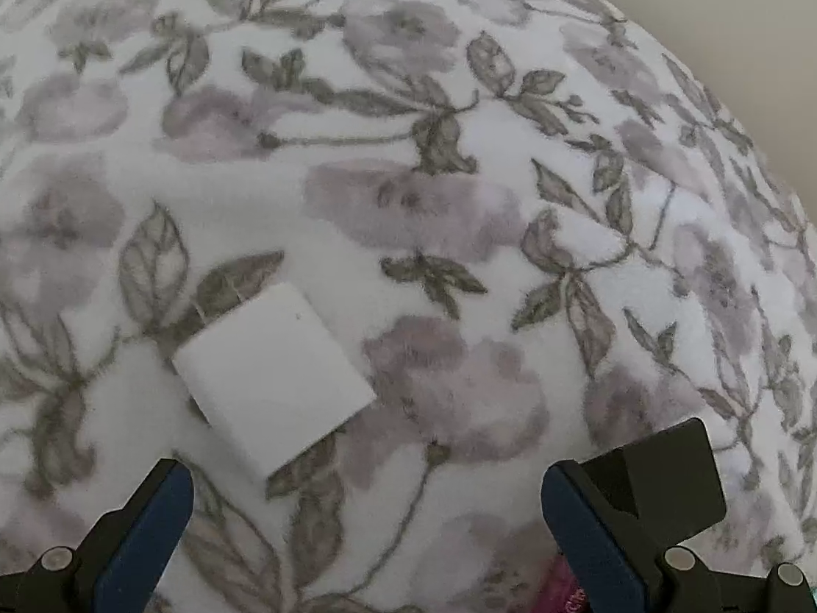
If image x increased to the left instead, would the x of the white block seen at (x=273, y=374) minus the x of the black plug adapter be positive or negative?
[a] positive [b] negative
a
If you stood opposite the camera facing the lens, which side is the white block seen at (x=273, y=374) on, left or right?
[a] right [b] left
a
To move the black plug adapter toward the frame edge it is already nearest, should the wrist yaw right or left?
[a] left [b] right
a
